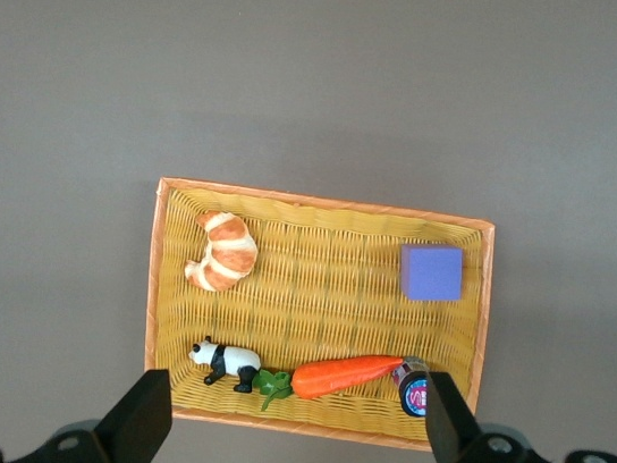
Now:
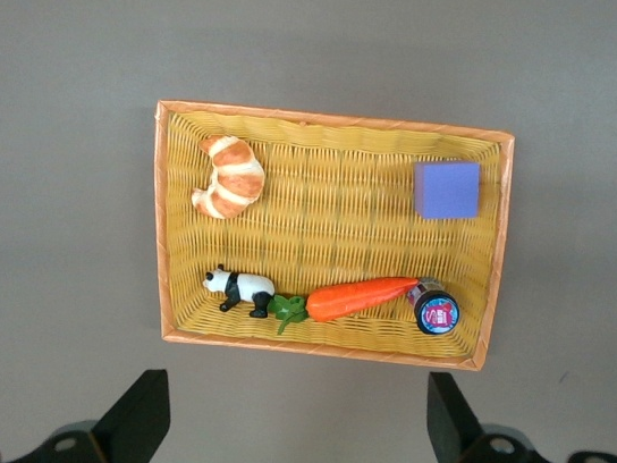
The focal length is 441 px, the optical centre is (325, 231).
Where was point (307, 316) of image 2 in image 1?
[292, 392]
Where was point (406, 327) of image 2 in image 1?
[390, 407]
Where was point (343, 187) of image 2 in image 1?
[332, 265]
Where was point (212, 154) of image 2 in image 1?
[208, 229]
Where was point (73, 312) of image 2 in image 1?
[52, 380]
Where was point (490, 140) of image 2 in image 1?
[472, 227]
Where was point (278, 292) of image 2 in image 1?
[264, 366]
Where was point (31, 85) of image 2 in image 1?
[40, 156]
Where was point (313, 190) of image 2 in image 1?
[303, 266]
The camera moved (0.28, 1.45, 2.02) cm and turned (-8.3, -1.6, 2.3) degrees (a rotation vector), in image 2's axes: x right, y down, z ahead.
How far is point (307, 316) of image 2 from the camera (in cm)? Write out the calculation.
In image 1: (292, 392)
Lens distortion: small
Corrected for the turn = (292, 392) rotated by (8.3, 1.6, -2.3) degrees = (310, 323)
Parallax in y = 323 - 316 = 7 px, too small to triangulate
Depth ~ 57.2 cm
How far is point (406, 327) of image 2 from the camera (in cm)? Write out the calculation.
In image 1: (390, 407)
Lens distortion: small
Corrected for the turn = (390, 407) rotated by (8.3, 1.6, -2.3) degrees = (405, 334)
Parallax in y = 334 - 327 = 7 px, too small to triangulate
Depth ~ 57.2 cm
